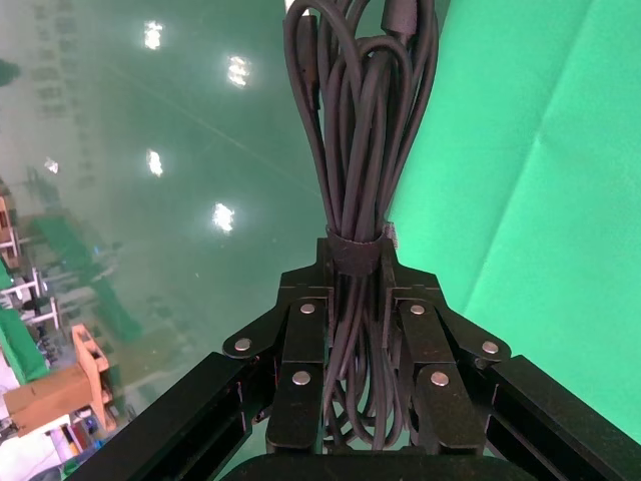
As far as I can tell, the surface at 433,117 is 41.5 cm from the camera.
The direct distance between the surface at 536,218 and the surface at 122,123 works out to 80.7 cm.
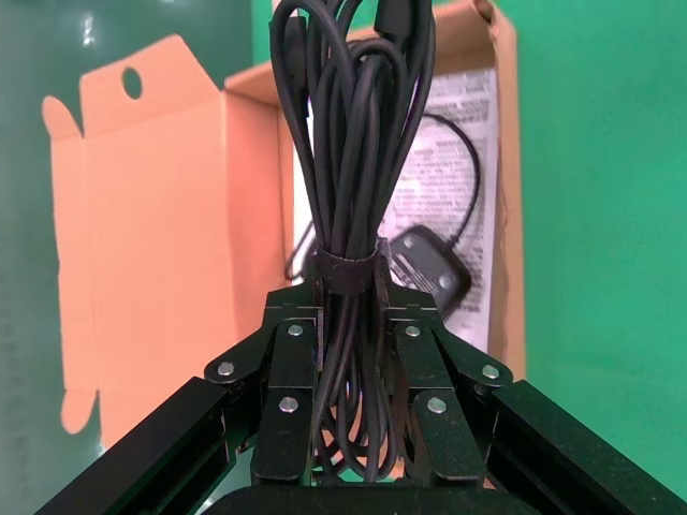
As far as I can tell, the surface at 413,84 is 13.1 cm from the camera.
The direct distance between the black mouse at 427,264 and the white printed sheet at 429,180 works out to 4.6 cm.
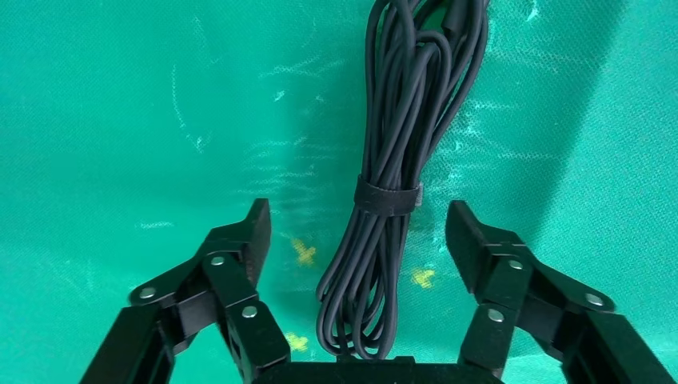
As far as I can tell, the surface at 213,110 is 16.8 cm from the camera.
The direct distance between the surface at 105,139 and the surface at 305,306 works out to 13.8 cm.
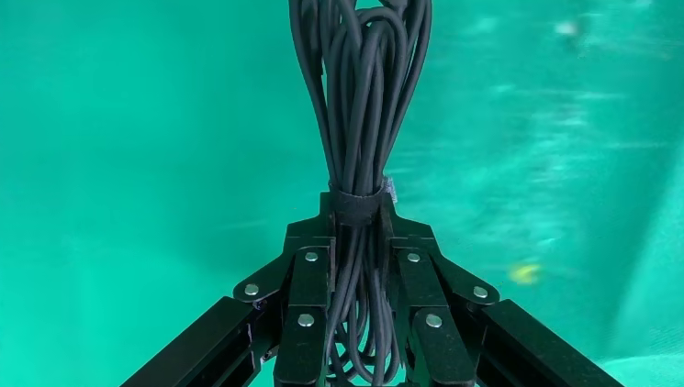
As far as I can tell, the surface at 71,26 is 22.7 cm from the camera.
The direct distance between the surface at 543,49 and the surface at 612,115 works out to 4.3 cm.
